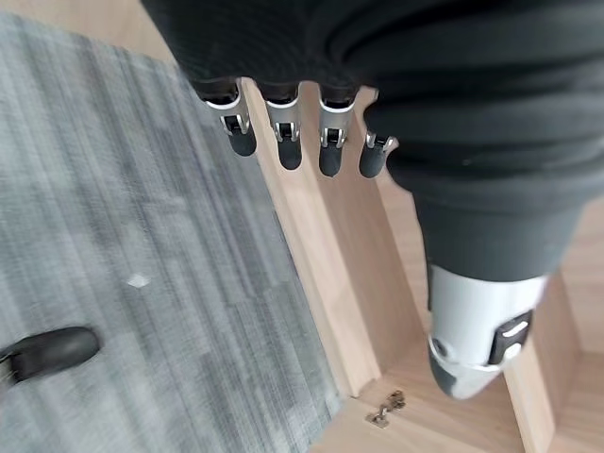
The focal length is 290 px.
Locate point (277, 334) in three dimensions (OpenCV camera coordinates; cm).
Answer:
(-7.6, 21.7, 69.6)

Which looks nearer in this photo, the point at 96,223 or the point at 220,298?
the point at 96,223

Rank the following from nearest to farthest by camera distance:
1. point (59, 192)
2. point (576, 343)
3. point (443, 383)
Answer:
1. point (443, 383)
2. point (59, 192)
3. point (576, 343)

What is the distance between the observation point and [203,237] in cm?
62.4

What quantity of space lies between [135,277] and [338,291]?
0.443 metres

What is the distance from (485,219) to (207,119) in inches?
28.27

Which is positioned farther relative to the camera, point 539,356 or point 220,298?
point 220,298

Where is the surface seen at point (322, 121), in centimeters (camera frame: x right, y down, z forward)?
(0.6, -6.3, 15.2)

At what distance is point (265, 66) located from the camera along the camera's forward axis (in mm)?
71

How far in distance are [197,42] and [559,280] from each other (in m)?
0.777

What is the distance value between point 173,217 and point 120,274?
14.1cm

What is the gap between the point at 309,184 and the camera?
0.736 meters

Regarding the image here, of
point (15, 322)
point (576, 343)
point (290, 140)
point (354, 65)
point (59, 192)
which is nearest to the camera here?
point (354, 65)

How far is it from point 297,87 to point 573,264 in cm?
75.2

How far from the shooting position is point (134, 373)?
51.3cm

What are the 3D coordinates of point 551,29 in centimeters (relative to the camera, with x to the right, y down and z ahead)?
(3.4, -3.0, 4.1)

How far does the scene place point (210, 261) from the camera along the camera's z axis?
627 millimetres

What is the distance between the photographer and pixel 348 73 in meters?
0.065

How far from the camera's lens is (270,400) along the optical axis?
660 mm

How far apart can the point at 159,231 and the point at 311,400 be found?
527 mm

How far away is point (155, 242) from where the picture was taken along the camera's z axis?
566 millimetres

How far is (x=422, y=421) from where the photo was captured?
60.0 centimetres

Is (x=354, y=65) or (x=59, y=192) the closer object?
(x=354, y=65)
